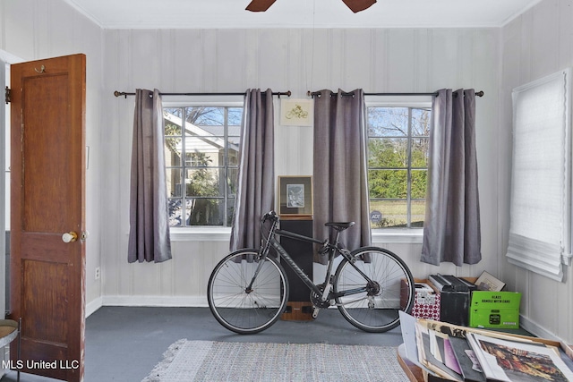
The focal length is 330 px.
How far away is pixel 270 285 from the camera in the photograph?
301 cm

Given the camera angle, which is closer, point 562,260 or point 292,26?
point 562,260

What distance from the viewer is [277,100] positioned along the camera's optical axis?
298 centimetres

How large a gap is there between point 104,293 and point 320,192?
86.7 inches

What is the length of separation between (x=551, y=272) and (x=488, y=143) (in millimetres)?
1176

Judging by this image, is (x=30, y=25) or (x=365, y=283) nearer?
(x=30, y=25)

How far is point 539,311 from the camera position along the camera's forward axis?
8.43 ft

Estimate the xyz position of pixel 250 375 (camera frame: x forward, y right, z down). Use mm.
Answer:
(2006, -219, 1116)

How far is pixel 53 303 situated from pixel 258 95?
6.86 ft

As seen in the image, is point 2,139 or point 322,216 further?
point 322,216

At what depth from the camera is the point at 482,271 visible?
9.86 feet

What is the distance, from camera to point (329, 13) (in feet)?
9.20

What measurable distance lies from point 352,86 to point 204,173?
5.19ft

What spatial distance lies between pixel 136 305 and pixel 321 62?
9.15ft

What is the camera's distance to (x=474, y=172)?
283 centimetres

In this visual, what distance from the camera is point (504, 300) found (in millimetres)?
2664

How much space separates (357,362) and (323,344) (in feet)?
0.95

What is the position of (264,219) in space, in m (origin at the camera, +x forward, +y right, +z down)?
(2.67, -0.18, 0.23)

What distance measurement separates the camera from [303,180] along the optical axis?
2.92 meters

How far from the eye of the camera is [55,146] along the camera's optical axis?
1949 mm

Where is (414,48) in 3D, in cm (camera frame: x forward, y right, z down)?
(298, 116, -128)
